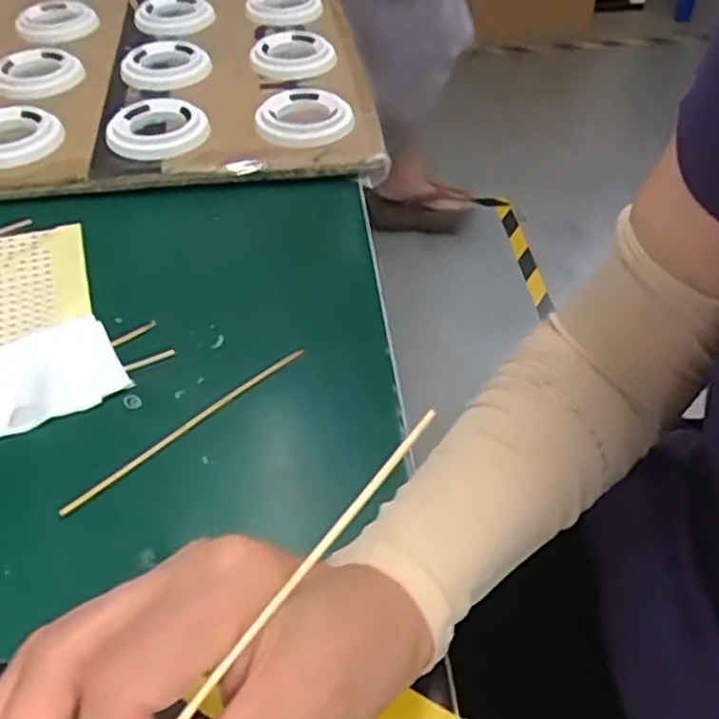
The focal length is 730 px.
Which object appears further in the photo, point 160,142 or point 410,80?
point 410,80

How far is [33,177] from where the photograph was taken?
51.0 centimetres

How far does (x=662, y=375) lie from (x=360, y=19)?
103.1 centimetres

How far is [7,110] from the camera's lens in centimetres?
56.5

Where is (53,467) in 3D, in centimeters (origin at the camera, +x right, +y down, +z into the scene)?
(-14.5, 5.1, 34.6)

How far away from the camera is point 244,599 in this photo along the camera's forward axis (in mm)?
186

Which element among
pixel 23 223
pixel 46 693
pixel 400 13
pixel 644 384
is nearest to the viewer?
pixel 46 693

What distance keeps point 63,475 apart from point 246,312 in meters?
0.318

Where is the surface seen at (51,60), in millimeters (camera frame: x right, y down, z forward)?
(-272, -265, 646)

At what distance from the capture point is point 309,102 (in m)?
0.555

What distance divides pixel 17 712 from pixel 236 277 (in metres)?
0.453

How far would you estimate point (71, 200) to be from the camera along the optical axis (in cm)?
50.3

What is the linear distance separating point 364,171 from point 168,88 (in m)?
0.207

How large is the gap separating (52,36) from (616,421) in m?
0.664

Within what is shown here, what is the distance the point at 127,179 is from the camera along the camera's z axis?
1.661ft

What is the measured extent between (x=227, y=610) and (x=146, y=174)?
396mm

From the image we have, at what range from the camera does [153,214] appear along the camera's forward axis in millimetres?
510

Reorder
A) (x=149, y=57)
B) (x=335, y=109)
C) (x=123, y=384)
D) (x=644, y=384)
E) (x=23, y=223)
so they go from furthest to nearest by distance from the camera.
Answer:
(x=149, y=57)
(x=335, y=109)
(x=23, y=223)
(x=123, y=384)
(x=644, y=384)

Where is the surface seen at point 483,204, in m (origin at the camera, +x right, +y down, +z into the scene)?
(0.360, -0.448, 2.115)

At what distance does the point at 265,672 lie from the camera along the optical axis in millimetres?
184

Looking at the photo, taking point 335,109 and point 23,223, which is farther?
point 335,109

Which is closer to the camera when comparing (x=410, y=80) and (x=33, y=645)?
(x=33, y=645)

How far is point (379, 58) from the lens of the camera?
49.93 inches
